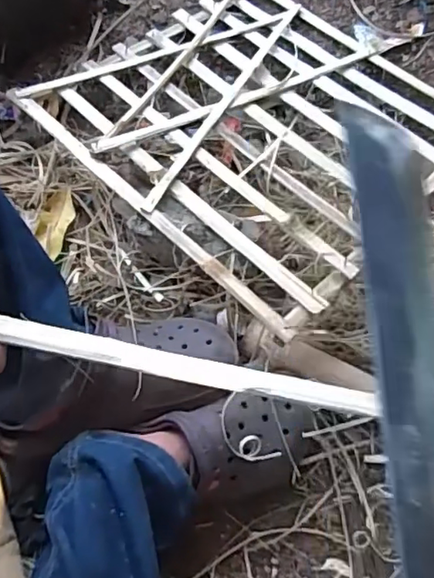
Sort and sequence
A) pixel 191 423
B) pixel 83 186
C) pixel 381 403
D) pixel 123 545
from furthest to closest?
pixel 83 186 > pixel 191 423 > pixel 123 545 > pixel 381 403

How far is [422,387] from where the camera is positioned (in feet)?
1.012

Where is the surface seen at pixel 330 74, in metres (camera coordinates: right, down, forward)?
(0.184, -0.348, 0.831)

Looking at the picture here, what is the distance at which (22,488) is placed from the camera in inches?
25.07

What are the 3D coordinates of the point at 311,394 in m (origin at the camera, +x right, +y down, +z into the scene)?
(0.051, 0.054, 0.317)

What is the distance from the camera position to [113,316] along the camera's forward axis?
64.1 cm

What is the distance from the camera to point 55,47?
850 millimetres

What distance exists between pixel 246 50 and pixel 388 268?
2.181ft

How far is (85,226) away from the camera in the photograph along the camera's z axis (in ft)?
2.398

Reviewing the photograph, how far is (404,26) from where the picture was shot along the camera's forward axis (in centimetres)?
89.3

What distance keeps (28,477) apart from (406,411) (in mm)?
469

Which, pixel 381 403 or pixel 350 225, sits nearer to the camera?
pixel 381 403

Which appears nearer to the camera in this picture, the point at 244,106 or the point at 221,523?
the point at 221,523

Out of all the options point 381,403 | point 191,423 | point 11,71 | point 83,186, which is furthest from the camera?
point 11,71

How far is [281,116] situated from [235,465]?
501mm

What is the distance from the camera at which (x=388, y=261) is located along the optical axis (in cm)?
31.4

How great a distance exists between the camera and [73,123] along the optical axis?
785 mm

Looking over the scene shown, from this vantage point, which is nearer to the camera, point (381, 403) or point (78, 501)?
point (381, 403)

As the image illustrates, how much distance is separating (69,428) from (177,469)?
0.445ft

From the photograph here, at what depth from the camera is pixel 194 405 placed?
2.033 ft

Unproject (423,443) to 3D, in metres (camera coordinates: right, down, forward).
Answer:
(0.107, 0.076, 0.310)

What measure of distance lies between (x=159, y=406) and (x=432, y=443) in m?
0.357

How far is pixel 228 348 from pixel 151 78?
0.427m
